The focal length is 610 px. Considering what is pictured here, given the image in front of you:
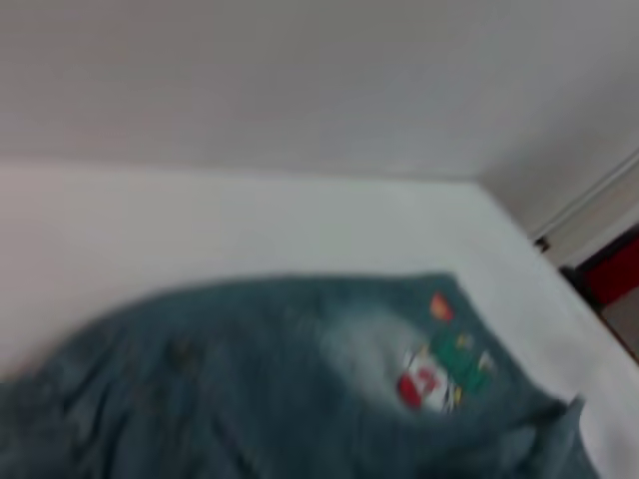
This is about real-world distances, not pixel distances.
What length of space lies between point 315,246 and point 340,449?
0.683 feet

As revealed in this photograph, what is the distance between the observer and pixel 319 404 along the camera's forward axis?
404 mm

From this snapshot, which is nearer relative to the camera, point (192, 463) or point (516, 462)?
point (192, 463)

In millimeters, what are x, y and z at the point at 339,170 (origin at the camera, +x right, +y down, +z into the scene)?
(30, -79, 662)

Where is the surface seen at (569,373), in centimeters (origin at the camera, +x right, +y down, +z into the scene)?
(29.0, 14.9, 69.5)

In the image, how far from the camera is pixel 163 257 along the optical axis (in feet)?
1.399

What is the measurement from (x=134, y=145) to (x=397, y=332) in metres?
0.273

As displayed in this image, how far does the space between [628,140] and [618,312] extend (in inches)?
82.40

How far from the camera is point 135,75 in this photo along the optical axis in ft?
1.259

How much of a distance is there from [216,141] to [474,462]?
0.312m

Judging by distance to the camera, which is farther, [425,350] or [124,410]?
[425,350]

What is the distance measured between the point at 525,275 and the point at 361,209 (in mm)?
291

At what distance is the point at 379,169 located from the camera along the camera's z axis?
717 mm

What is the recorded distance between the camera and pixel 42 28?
12.72 inches

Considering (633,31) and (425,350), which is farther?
(633,31)

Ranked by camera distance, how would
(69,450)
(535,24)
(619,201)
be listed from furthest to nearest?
(619,201)
(535,24)
(69,450)

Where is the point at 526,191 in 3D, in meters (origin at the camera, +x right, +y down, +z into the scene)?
(0.403, -0.097, 1.155)

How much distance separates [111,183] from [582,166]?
105.6 cm

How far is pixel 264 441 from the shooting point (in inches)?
14.28

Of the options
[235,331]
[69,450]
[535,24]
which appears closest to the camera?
[69,450]

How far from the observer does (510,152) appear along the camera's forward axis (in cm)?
92.7

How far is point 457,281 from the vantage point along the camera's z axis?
0.680 m

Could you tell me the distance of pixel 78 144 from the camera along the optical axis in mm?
410
